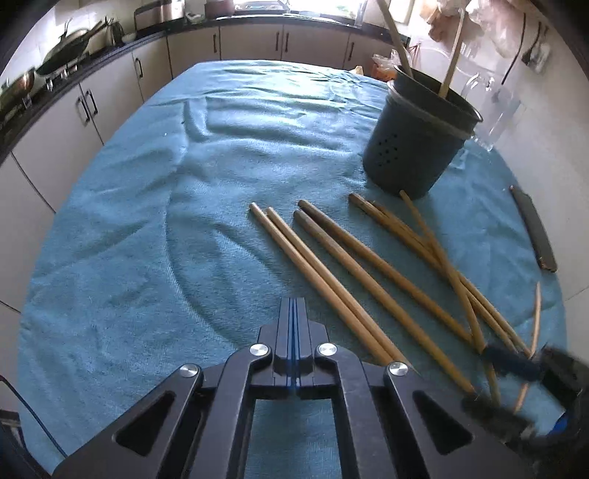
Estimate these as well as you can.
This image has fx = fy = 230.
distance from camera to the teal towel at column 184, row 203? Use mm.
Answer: 156
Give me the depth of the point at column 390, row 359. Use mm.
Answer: 112
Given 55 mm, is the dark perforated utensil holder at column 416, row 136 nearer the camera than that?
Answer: No.
